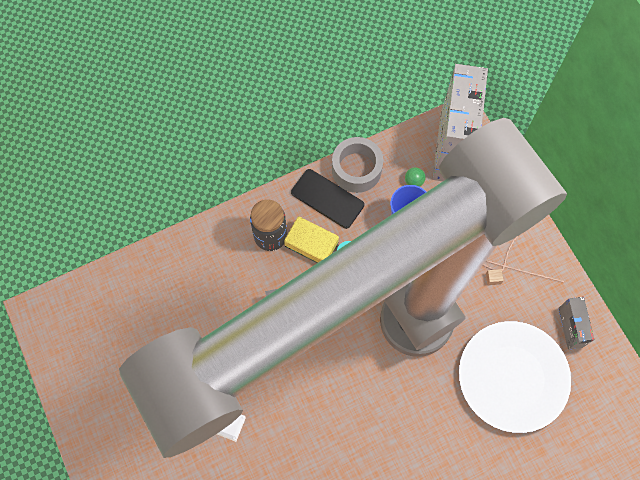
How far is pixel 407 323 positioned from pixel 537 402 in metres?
0.31

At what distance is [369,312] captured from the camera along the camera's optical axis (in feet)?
5.32

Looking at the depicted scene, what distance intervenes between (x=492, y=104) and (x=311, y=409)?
4.529 feet

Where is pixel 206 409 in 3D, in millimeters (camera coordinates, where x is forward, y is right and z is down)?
(955, -133, 199)

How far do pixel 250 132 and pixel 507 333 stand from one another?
4.013ft

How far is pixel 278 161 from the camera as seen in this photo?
8.210ft

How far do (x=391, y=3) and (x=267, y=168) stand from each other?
71.8cm

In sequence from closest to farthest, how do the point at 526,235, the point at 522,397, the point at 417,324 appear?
the point at 417,324 < the point at 522,397 < the point at 526,235

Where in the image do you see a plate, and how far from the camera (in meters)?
[515,377], 1.573 meters

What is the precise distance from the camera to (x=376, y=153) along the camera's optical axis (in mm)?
1684

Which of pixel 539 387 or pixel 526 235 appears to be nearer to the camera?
pixel 539 387

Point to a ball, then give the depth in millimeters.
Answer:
(415, 177), 1674 millimeters

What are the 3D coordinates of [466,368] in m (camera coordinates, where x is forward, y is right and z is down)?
(1.566, 0.281, 0.247)

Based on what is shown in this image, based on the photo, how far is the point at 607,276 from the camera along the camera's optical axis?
7.138 ft

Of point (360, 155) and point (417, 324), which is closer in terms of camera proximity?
point (417, 324)

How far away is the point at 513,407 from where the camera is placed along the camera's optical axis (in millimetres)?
1554

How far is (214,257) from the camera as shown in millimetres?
1658

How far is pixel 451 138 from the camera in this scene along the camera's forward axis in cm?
153.1

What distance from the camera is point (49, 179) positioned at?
2.48 metres
